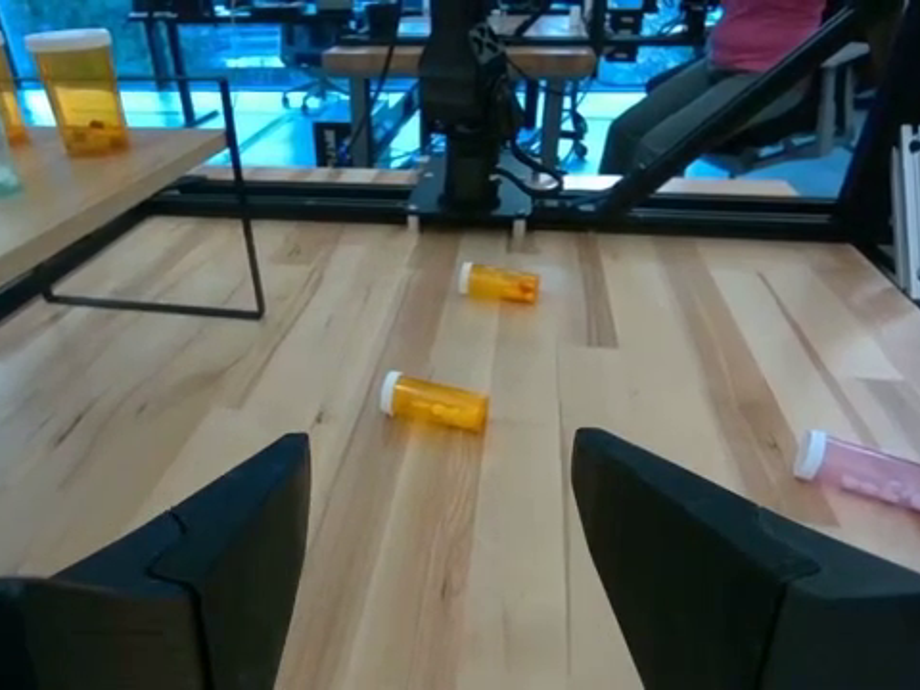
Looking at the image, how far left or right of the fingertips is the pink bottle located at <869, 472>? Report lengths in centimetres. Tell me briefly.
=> Something like 23.6 cm to the right.
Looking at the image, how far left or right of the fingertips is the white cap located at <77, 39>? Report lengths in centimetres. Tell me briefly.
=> Something like 18.2 cm to the left.
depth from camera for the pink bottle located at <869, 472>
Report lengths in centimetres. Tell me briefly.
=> Around 31.2 cm.
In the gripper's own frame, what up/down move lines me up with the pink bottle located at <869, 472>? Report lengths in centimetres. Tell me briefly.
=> It's 10.9 cm down.
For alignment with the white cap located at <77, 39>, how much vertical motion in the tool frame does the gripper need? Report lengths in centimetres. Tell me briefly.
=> About 10.2 cm up.
